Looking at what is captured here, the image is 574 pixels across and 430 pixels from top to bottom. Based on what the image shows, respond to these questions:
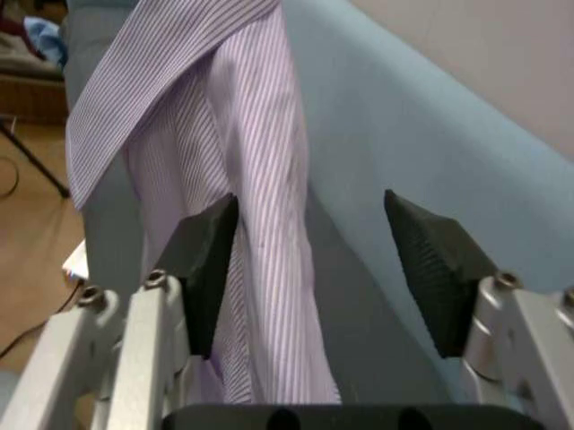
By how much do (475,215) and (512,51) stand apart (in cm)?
23.6

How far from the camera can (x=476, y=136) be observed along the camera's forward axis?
1.750 ft

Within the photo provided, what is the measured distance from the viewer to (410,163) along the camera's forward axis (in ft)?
2.075

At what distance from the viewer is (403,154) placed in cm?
64.6

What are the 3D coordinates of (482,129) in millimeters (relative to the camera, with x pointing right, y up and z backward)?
(370, 123, -535)

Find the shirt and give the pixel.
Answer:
[267, 206]

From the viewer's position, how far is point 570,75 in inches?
18.28

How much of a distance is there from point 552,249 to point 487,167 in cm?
13.6

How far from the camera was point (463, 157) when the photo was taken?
543 mm

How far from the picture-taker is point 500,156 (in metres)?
0.505

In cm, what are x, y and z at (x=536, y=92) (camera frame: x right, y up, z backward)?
(44.5, 16.5, -50.3)

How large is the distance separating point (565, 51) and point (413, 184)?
0.281m

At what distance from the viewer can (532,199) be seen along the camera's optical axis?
46.6cm

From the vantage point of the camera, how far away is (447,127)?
0.567 m

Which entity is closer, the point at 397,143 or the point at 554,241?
the point at 554,241

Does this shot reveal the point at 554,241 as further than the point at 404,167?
No

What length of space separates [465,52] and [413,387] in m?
0.531
